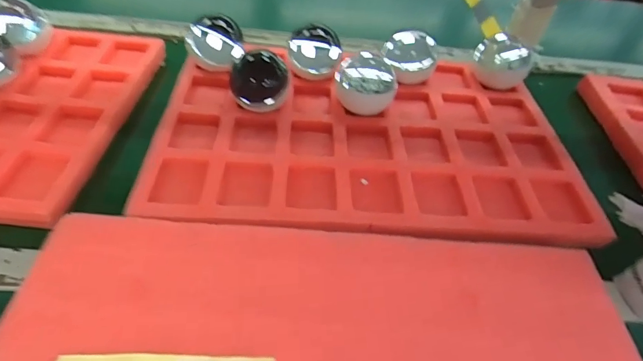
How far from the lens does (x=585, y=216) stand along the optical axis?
1.363 ft

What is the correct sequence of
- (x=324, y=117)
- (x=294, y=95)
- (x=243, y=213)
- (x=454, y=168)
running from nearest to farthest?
(x=243, y=213) → (x=454, y=168) → (x=324, y=117) → (x=294, y=95)

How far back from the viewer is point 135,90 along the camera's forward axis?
50.4 cm

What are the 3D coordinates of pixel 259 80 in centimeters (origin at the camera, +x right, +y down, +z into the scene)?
(-7.6, -12.3, 47.9)

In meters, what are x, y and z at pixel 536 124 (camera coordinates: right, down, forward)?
(0.288, -0.076, 0.523)

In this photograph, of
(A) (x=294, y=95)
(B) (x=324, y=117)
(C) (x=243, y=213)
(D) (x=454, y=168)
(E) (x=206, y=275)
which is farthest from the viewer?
(A) (x=294, y=95)

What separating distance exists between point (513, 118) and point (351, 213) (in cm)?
28.8

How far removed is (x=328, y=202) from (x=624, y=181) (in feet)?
1.325

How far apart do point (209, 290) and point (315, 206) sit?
131 mm

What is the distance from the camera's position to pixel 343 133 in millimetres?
483

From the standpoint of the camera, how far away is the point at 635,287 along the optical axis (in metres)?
0.362

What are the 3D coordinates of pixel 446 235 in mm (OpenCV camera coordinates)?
(122, 54, 383)

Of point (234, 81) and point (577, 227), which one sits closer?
point (577, 227)

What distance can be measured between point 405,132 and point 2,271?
44.7 cm

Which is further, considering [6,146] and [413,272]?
[6,146]

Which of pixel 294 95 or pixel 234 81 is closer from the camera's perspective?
pixel 234 81

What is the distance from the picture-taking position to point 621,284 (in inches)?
14.81

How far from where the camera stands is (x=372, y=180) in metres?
0.437

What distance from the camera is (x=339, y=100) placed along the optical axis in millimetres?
520

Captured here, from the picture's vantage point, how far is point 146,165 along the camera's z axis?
1.365 ft

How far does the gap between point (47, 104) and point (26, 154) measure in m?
0.083

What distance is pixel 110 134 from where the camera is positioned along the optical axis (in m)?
0.459

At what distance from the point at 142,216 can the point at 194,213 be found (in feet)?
0.152
